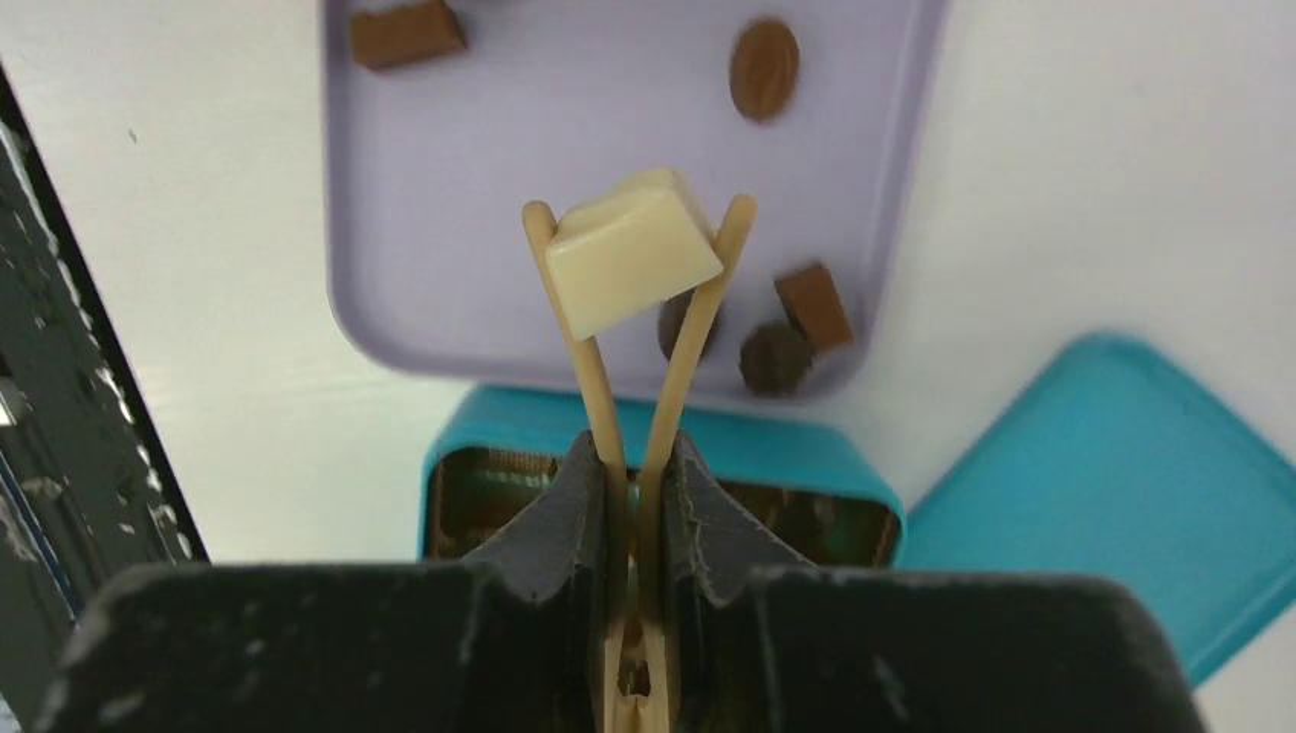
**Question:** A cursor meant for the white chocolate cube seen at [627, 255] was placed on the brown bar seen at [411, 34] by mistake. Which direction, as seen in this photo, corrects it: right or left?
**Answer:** right

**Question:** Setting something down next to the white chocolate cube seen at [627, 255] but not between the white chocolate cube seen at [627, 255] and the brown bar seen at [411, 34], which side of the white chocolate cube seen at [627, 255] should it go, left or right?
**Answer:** right

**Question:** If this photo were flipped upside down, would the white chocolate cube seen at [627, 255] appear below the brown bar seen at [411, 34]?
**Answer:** no

